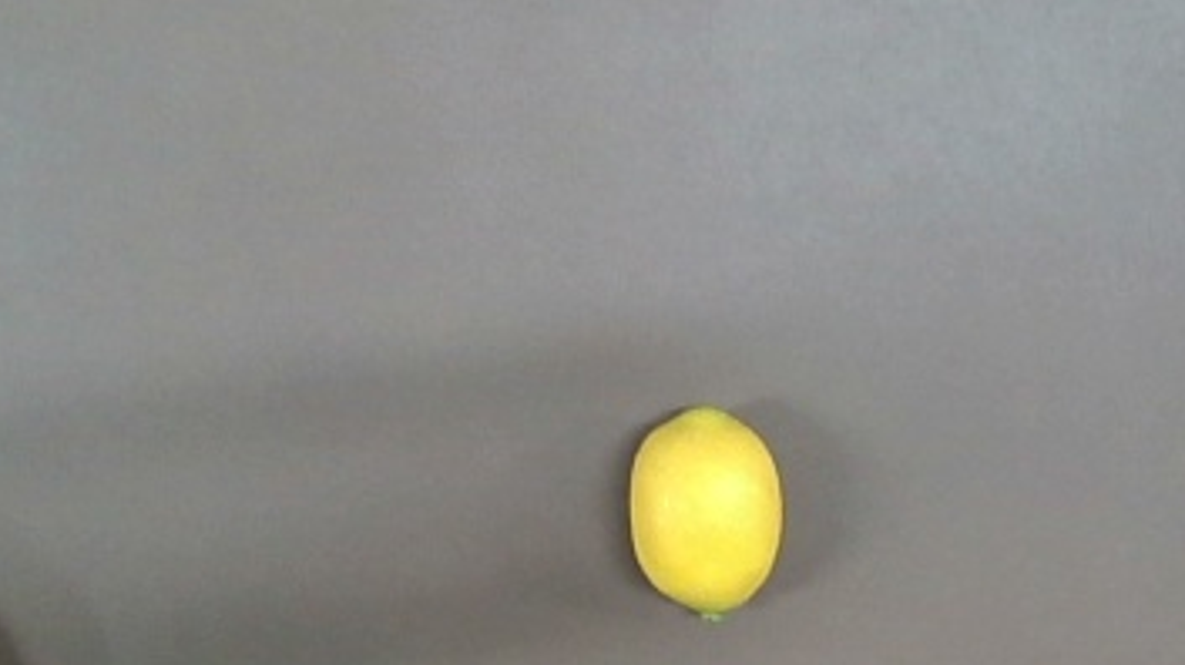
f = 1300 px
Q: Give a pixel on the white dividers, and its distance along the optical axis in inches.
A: no white dividers in view
